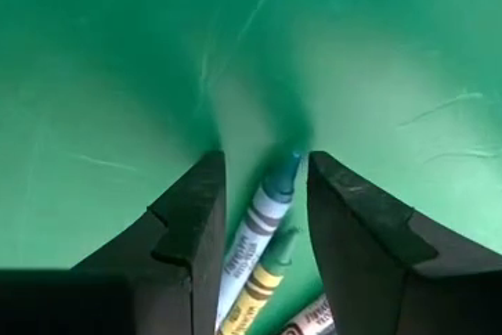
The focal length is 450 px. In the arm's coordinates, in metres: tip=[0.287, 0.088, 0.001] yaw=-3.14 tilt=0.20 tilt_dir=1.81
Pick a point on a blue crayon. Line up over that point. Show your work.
Blue crayon: at (263, 218)
Going straight down, the gripper lands at: (277, 175)
Gap right in the picture ~ -0.003 m
Gap up in the picture ~ -0.011 m
Picture right, in the arm's axes = (cos(yaw), sin(yaw)) = (cos(-3.14), sin(-3.14)) = (-1.000, -0.002)
Picture up, in the arm's axes = (-sin(yaw), cos(yaw)) = (0.002, -1.000)
Move = gap right * picture right + gap up * picture up = -0.003 * (-1.000, -0.002) + (-0.011) * (0.002, -1.000) = (0.003, 0.011) m
New position = tip + move = (0.287, 0.088) + (0.003, 0.011) = (0.290, 0.099) m
Length of the move = sqrt(0.003**2 + 0.011**2) = 0.011 m
Lined up to begin with (within 0.02 m)? 0.011 < 0.02, so yes
